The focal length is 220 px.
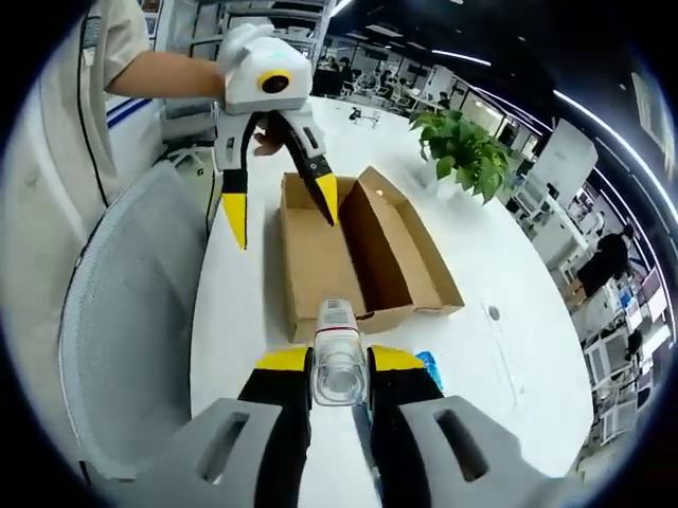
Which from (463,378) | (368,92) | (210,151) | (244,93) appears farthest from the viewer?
(368,92)

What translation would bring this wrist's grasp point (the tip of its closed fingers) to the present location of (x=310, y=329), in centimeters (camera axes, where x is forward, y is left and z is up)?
(12.2, 4.5, -3.8)

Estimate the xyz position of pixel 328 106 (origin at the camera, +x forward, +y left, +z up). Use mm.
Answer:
(1208, 68, 917)

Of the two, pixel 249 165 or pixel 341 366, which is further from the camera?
pixel 249 165

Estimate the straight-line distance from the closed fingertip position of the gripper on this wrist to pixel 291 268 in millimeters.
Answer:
160

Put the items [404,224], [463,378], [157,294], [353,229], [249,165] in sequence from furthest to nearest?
[249,165] > [404,224] > [353,229] > [463,378] > [157,294]

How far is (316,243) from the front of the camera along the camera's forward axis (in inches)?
16.48

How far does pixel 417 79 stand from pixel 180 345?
7.155m

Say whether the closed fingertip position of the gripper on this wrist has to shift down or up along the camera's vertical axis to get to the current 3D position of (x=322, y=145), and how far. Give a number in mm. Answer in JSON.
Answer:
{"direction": "up", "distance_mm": 159}

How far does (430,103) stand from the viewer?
14.589 ft

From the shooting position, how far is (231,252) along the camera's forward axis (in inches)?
14.18

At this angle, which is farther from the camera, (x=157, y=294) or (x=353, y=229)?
(x=353, y=229)

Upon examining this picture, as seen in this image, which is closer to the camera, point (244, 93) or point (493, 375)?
point (244, 93)

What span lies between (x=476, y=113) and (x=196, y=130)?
6379mm

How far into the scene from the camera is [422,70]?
4475 mm

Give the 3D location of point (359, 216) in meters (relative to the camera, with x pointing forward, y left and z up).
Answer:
(0.425, -0.038, 0.065)

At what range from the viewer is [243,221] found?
0.174 m

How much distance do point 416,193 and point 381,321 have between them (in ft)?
1.677

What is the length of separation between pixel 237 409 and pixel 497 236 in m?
0.857

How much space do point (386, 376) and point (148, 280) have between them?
340mm

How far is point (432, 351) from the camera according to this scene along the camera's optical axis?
1.081ft

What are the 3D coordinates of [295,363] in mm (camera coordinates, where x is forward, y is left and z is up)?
(89, 20, -51)

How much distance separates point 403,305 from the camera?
11.50 inches

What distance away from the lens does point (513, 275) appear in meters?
0.536

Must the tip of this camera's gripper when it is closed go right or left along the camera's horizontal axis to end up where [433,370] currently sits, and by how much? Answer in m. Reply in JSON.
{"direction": "right", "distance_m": 0.124}

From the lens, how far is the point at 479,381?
0.301 m

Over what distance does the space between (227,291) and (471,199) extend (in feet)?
2.976
